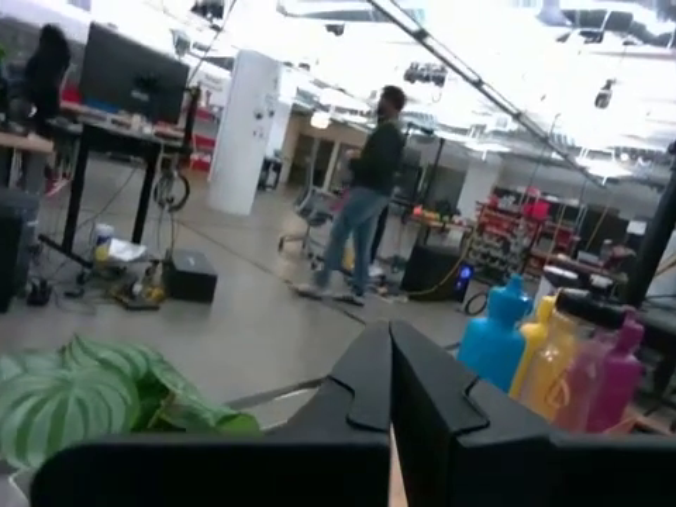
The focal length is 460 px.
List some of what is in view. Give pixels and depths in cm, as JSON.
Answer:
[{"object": "plant", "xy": [78, 402], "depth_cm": 20.3}]

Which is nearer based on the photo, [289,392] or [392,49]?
[289,392]

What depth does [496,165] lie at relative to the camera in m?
5.597

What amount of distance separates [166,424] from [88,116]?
3.332m

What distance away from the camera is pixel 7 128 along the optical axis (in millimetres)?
2526

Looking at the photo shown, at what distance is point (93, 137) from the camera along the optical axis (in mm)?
3004

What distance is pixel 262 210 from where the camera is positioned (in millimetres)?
6443

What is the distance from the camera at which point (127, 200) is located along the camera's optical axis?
15.184 feet

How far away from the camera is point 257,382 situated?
2349 mm

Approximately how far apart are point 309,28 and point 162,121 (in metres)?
3.525

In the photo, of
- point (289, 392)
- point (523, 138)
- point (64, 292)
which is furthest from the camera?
point (523, 138)

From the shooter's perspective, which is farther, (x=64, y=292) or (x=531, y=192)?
(x=531, y=192)

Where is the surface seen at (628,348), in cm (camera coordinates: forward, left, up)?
(56.0, -36.5, -11.9)

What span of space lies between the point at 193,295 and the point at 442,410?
332.4 cm

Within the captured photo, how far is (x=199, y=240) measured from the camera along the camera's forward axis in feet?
16.571

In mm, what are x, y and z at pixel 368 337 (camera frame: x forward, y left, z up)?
(95, -6, -18)

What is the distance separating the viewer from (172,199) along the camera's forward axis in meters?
3.338

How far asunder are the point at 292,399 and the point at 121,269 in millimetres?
1746
